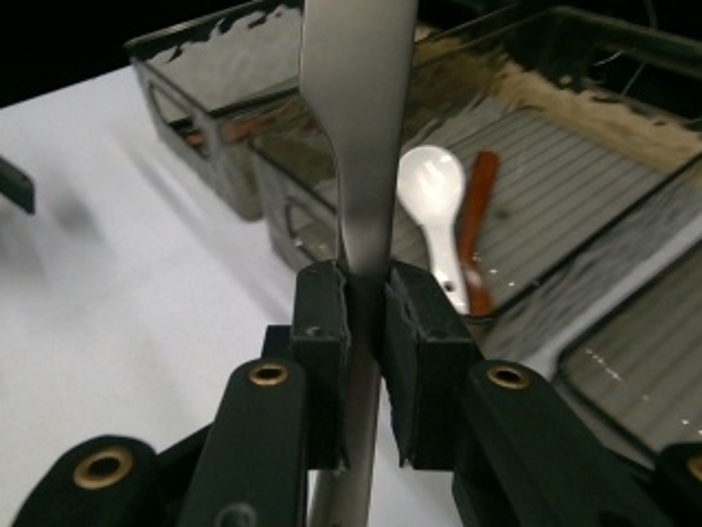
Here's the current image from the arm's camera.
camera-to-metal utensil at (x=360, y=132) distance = 8.7 centimetres
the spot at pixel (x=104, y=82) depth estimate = 46.5 centimetres
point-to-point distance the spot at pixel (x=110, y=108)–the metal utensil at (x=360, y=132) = 42.8 centimetres
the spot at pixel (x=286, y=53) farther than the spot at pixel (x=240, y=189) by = 13.9 centimetres
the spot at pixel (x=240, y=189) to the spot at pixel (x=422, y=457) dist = 24.6 centimetres
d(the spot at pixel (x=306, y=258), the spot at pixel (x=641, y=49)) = 25.9 centimetres
